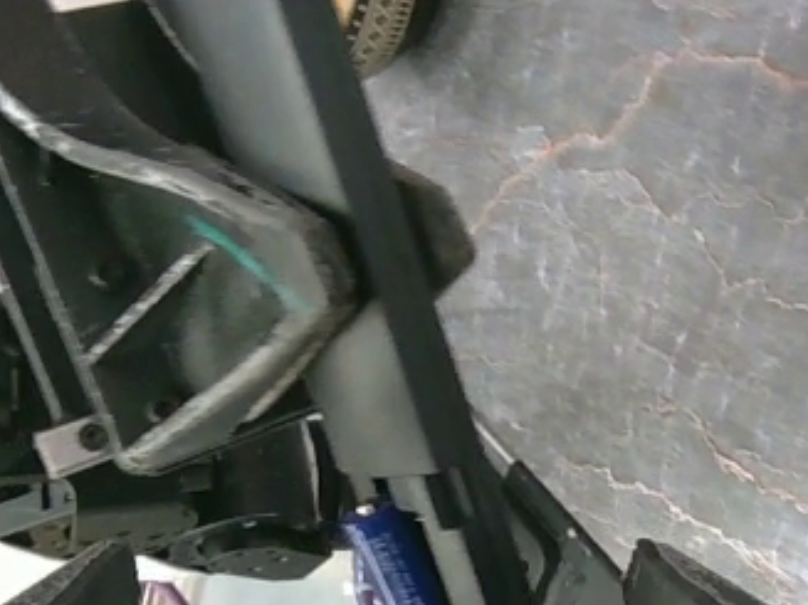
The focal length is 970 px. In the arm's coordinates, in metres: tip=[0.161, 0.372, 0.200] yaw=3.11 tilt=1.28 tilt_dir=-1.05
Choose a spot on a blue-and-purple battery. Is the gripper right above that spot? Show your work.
Blue-and-purple battery: at (391, 554)
Going straight down, the gripper lands at: (418, 560)
Error right in the image ≈ -0.004 m
Error up in the image ≈ 0.001 m
Image right, in the arm's axes = (cos(yaw), sin(yaw)) = (cos(3.11), sin(3.11)) = (-1.000, 0.032)
Image up, in the arm's axes = (-sin(yaw), cos(yaw)) = (-0.032, -1.000)
Move = error right × image right + error up × image up = -0.004 × (-1.000, 0.032) + 0.001 × (-0.032, -1.000) = (0.004, -0.001) m
Goal = tip + move = (0.161, 0.372) + (0.004, -0.001) = (0.165, 0.371) m
Length of the move = √(0.004² + (-0.001)²) = 0.004 m
Lined up (within 0.02 m)? 0.004 < 0.02, so yes
